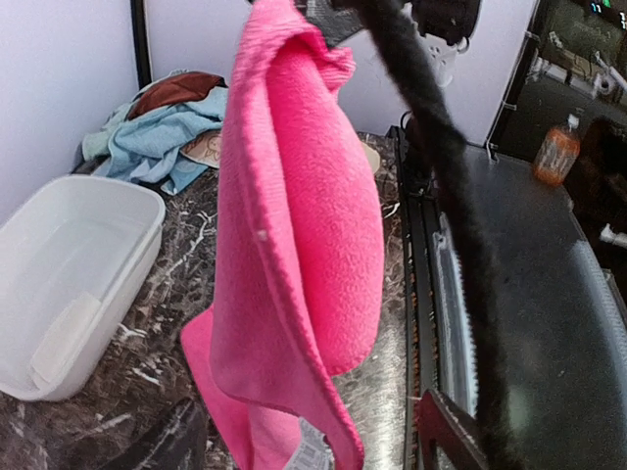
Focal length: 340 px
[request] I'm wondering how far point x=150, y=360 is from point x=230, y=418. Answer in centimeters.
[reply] 12.9
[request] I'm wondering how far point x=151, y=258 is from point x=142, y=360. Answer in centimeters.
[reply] 14.9
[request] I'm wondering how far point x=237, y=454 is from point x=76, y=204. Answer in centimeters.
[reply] 49.2
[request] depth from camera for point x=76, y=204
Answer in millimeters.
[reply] 508
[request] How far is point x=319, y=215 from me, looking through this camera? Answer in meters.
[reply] 0.092
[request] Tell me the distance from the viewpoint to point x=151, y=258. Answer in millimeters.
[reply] 449
